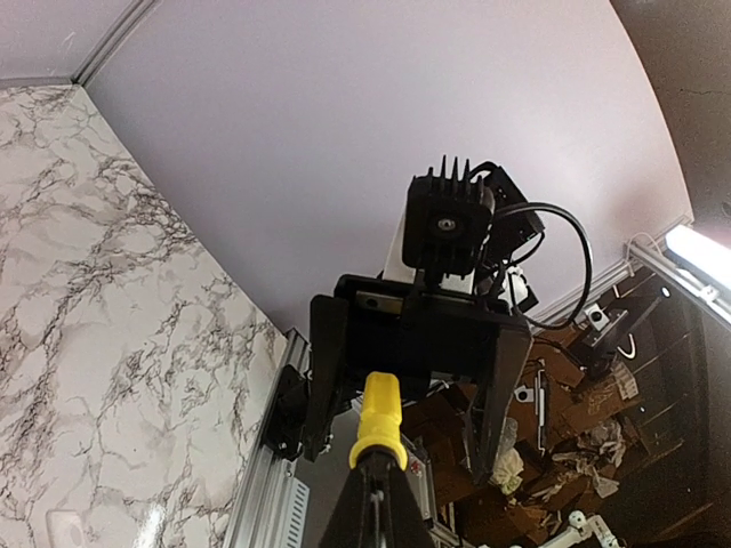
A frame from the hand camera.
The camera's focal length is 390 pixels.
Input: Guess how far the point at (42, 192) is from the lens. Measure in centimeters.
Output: I'd estimate 39.5 cm.
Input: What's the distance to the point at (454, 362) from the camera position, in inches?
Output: That's 8.7 in.
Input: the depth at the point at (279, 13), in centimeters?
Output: That's 56.0 cm.
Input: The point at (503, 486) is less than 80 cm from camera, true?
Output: no
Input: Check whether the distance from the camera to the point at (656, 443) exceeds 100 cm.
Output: yes
